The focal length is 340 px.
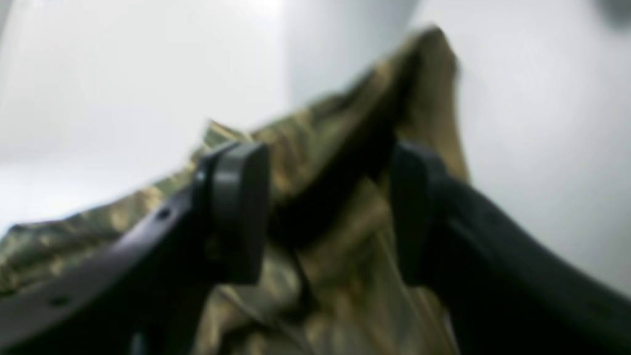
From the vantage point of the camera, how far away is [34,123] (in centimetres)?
52.4

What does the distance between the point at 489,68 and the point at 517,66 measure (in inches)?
0.61

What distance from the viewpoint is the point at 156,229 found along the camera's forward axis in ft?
0.250

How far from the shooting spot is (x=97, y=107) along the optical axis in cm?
44.2

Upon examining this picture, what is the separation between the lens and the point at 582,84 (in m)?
0.184

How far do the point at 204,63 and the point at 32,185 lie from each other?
1.073ft

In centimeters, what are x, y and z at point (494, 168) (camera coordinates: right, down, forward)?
(10.5, -0.5, 19.5)

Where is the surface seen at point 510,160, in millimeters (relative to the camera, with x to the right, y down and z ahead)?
(113, -10, 192)

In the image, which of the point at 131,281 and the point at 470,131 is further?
the point at 470,131

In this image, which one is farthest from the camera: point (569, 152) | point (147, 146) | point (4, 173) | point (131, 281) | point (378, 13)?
point (4, 173)

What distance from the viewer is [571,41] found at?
19.3cm

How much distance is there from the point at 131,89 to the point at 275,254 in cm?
31.2

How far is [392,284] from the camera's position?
0.612 ft

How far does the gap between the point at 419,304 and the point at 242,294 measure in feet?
0.387

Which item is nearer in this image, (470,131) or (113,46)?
(470,131)

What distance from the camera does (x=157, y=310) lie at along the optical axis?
0.071 m

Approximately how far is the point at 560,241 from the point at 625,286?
3.2 cm

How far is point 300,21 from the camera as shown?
1.001ft

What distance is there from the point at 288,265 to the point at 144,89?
0.981 feet

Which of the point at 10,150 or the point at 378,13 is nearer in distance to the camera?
the point at 378,13

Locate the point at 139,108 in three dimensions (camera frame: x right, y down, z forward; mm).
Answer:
(-201, -79, 395)

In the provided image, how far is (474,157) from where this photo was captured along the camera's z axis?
0.202 metres

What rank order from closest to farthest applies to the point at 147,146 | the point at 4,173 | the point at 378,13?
the point at 378,13 → the point at 147,146 → the point at 4,173
